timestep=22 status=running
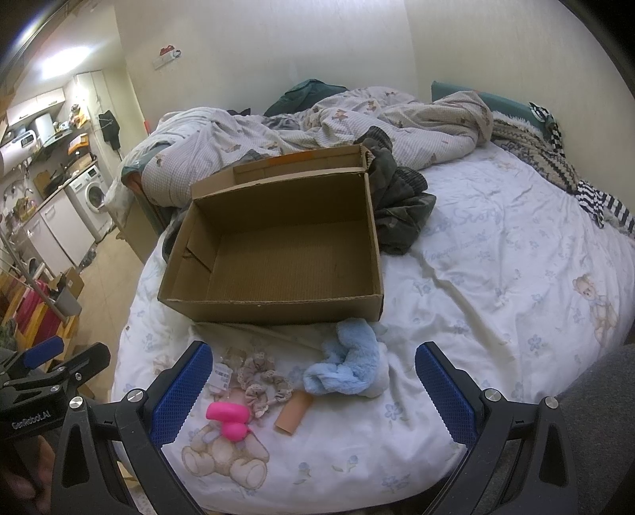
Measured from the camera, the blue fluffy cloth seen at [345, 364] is 0.23 m away.
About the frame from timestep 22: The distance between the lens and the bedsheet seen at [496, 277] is 0.30 m.
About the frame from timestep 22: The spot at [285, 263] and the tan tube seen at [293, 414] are 0.23 m apart.
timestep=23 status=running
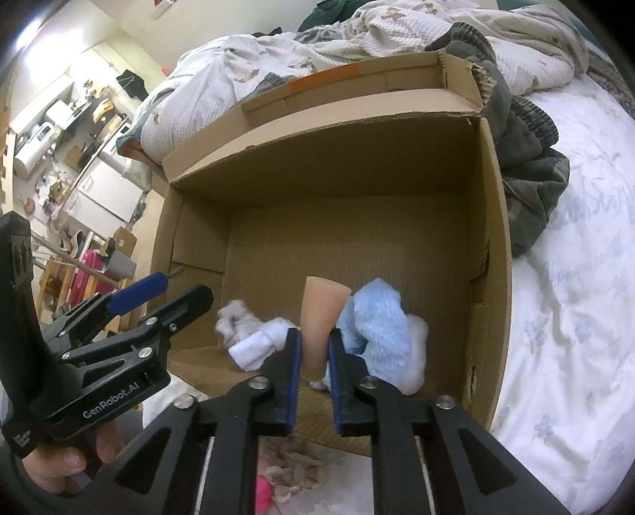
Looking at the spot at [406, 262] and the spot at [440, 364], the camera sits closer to the spot at [440, 364].
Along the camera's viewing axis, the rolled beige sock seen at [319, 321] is 0.11 m out.
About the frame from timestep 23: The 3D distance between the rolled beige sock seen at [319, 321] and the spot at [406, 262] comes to 0.12 m.
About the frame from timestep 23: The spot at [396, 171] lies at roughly 0.17 m from the camera.
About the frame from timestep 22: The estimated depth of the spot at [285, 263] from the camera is 0.38 m.
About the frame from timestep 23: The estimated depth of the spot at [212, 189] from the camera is 0.23 m.
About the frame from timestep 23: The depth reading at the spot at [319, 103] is 0.26 m.
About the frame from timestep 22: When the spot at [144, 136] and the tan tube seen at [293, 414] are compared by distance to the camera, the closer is the tan tube seen at [293, 414].
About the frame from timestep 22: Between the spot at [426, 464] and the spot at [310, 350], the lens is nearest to the spot at [426, 464].
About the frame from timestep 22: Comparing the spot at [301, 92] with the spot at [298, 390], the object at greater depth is the spot at [301, 92].
